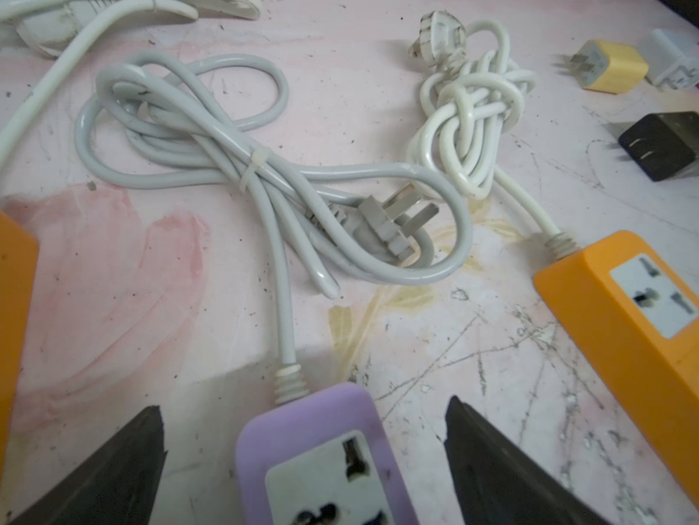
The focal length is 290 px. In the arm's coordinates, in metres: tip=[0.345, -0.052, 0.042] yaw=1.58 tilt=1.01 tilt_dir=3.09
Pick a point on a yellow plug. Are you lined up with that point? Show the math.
Yellow plug: pixel (607, 66)
Spot straight below the gripper: (306, 422)
Gap right in the image ≈ 0.272 m
Gap up in the image ≈ 0.265 m
Image right, in the arm's axes = (cos(yaw), sin(yaw)) = (cos(1.58), sin(1.58)) = (-0.009, 1.000)
Image up, in the arm's axes = (-sin(yaw), cos(yaw)) = (-1.000, -0.009)
Move = gap right * image right + gap up * image up = 0.272 * (-0.009, 1.000) + 0.265 * (-1.000, -0.009) = (-0.267, 0.270) m
Target = tip + move = (0.345, -0.052) + (-0.267, 0.270) = (0.078, 0.218) m
Distance to move = sqrt((-0.267)^2 + 0.270^2) = 0.380 m
Lined up (within 0.02 m)? 0.380 >= 0.02, so no
